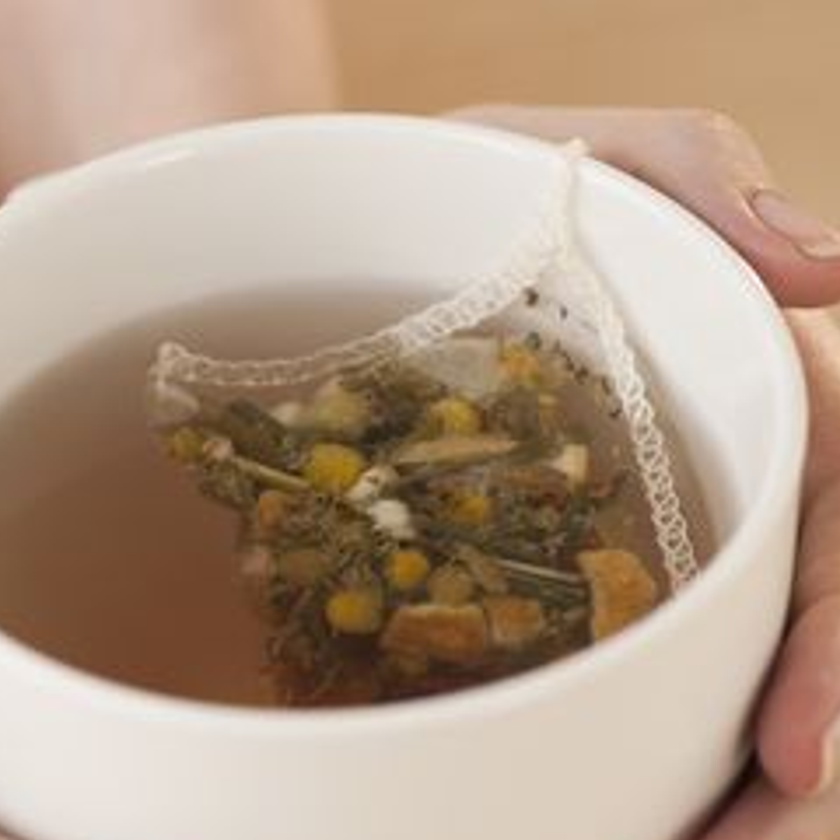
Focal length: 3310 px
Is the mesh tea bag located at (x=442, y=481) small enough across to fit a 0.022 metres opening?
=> no
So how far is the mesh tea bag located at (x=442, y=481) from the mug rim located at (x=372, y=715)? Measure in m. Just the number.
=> 0.065
